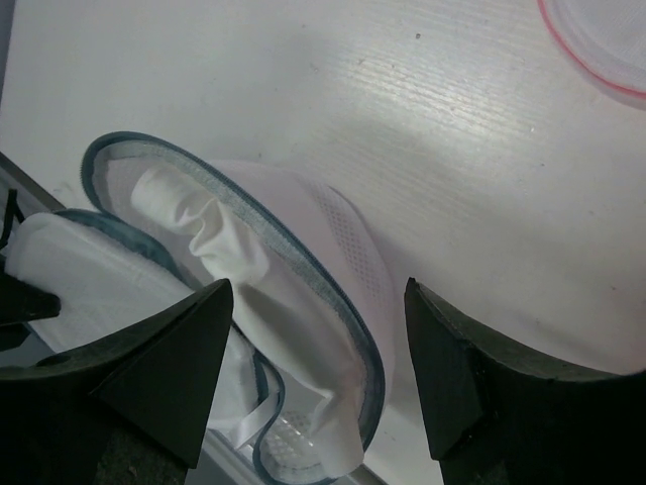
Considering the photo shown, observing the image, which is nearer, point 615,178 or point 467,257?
point 615,178

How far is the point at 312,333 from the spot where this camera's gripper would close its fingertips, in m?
0.02

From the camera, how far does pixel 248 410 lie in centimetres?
22.9

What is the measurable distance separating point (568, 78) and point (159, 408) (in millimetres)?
239

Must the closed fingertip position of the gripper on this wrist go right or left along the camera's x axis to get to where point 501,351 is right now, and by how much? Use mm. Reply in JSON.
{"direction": "right", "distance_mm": 40}

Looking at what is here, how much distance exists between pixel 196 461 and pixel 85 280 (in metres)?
0.14

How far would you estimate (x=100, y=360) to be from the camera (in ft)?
0.25

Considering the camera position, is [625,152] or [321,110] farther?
[321,110]

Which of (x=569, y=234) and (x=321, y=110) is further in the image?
(x=321, y=110)

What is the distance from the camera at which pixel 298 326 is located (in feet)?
0.52

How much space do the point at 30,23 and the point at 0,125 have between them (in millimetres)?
143

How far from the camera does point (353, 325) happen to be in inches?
6.28

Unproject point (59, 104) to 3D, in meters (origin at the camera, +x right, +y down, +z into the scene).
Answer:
(-0.308, -0.154, 0.443)

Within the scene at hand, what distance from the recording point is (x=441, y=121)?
24.3cm

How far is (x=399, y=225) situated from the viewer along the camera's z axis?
262mm

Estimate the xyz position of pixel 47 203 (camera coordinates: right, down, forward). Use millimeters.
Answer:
(-336, -44, 465)

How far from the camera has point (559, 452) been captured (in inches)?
2.07

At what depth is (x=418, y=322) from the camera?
12.5 centimetres

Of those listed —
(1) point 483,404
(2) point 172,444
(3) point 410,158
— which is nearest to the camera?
(1) point 483,404

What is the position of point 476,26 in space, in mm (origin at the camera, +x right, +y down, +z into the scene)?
(85, -124, 229)

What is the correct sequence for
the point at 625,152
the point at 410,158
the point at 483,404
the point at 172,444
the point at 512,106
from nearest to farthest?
the point at 483,404, the point at 172,444, the point at 625,152, the point at 512,106, the point at 410,158

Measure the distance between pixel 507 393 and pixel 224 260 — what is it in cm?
12.2

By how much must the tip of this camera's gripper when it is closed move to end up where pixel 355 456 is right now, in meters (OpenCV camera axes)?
(0.015, 0.068, 0.009)

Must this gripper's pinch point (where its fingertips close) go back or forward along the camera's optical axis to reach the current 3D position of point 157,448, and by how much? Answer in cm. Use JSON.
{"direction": "back", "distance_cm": 6.2}

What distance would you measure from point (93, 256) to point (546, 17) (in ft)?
0.85

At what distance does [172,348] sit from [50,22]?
515 millimetres

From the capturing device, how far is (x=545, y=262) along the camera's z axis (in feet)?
0.73
